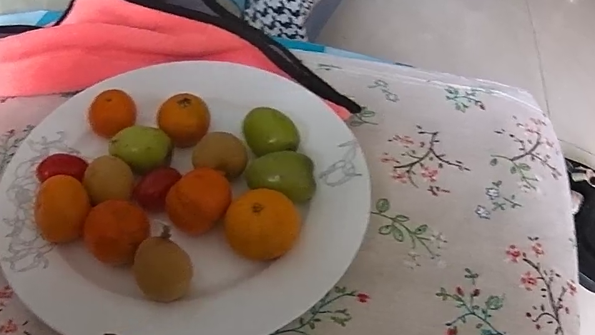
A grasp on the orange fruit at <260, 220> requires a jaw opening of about 35 mm.
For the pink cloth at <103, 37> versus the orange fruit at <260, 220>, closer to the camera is the orange fruit.
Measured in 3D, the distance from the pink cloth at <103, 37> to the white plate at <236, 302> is 219 mm.
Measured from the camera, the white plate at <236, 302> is 204 mm away.
